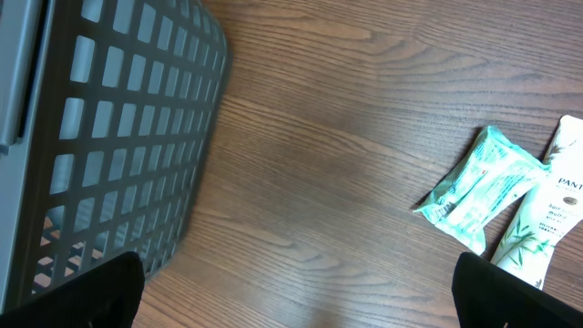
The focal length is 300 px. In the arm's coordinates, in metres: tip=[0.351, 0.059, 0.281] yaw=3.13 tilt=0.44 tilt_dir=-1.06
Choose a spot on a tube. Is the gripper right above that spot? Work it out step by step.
Tube: pixel (549, 214)
Where the gripper would land: (343, 174)
Offset right in the picture ≈ 0.207 m
Offset up in the picture ≈ -0.029 m
Picture right, in the arm's axes = (cos(yaw), sin(yaw)) = (cos(3.13), sin(3.13)) = (-1.000, 0.012)
Picture up, in the arm's axes = (-sin(yaw), cos(yaw)) = (-0.012, -1.000)
Move = offset right × picture right + offset up × picture up = 0.207 × (-1.000, 0.012) + (-0.029) × (-0.012, -1.000) = (-0.207, 0.031) m
New position = tip + move = (0.351, 0.059) + (-0.207, 0.031) = (0.144, 0.090) m
Distance to move = √((-0.207)² + 0.031²) = 0.209 m
Lined up (within 0.02 m)? 0.209 ≥ 0.02, so no
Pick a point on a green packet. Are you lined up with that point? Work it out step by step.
Green packet: pixel (498, 171)
Where the gripper would land: (343, 174)
Offset right in the picture ≈ 0.163 m
Offset up in the picture ≈ 0.012 m
Picture right, in the arm's axes = (cos(yaw), sin(yaw)) = (cos(3.13), sin(3.13)) = (-1.000, 0.012)
Picture up, in the arm's axes = (-sin(yaw), cos(yaw)) = (-0.012, -1.000)
Move = offset right × picture right + offset up × picture up = 0.163 × (-1.000, 0.012) + 0.012 × (-0.012, -1.000) = (-0.163, -0.010) m
New position = tip + move = (0.351, 0.059) + (-0.163, -0.010) = (0.188, 0.049) m
Distance to move = √((-0.163)² + (-0.010)²) = 0.163 m
Lined up (within 0.02 m)? 0.163 ≥ 0.02, so no
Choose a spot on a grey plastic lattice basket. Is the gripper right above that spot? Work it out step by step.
Grey plastic lattice basket: pixel (102, 159)
Where the gripper would land: (343, 174)
Offset right in the picture ≈ -0.160 m
Offset up in the picture ≈ 0.026 m
Picture right, in the arm's axes = (cos(yaw), sin(yaw)) = (cos(3.13), sin(3.13)) = (-1.000, 0.012)
Picture up, in the arm's axes = (-sin(yaw), cos(yaw)) = (-0.012, -1.000)
Move = offset right × picture right + offset up × picture up = -0.160 × (-1.000, 0.012) + 0.026 × (-0.012, -1.000) = (0.160, -0.028) m
New position = tip + move = (0.351, 0.059) + (0.160, -0.028) = (0.511, 0.031) m
Distance to move = √(0.160² + (-0.028)²) = 0.162 m
Lined up (within 0.02 m)? 0.162 ≥ 0.02, so no
